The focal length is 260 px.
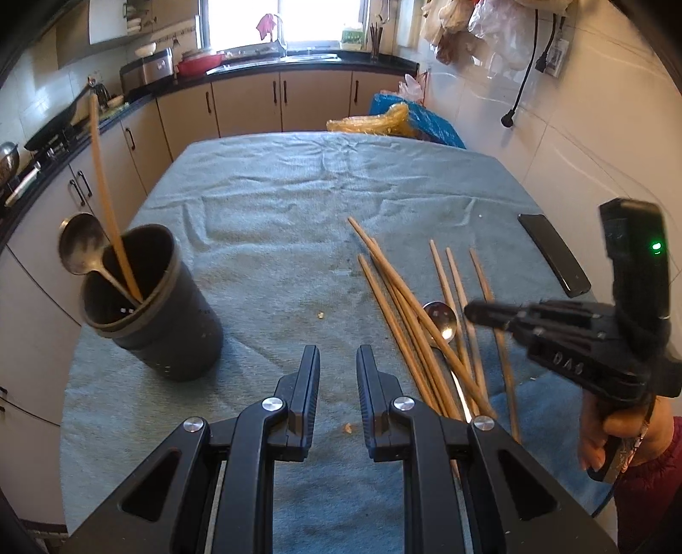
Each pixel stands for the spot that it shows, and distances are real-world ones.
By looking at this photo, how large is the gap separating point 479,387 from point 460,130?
93.8cm

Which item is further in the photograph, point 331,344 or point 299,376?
point 331,344

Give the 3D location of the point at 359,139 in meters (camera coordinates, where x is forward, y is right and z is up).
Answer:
(0.450, 0.041, 0.281)

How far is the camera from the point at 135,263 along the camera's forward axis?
14.7cm

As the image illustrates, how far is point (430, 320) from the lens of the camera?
205mm

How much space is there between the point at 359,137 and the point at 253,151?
0.207 metres

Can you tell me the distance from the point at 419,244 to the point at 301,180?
188 mm

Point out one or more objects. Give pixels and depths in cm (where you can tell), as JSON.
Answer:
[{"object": "dark utensil holder", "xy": [158, 307], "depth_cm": 11.6}, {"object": "blue-grey towel", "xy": [273, 205], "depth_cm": 31.3}, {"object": "metal spoon", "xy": [81, 249]}, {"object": "black phone", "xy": [554, 260], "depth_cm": 29.2}, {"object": "wok", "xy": [56, 124]}]

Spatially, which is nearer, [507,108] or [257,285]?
[257,285]

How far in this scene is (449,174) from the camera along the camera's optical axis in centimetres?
40.4

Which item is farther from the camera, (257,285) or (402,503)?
(257,285)

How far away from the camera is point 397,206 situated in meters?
0.328

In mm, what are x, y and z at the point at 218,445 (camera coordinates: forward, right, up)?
(64, -37, -49)

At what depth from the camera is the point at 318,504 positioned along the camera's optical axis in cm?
13.4

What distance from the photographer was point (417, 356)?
0.676ft

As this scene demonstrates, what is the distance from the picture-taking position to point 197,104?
101.4cm

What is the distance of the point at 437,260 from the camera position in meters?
0.275

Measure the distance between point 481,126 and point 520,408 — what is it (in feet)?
2.761
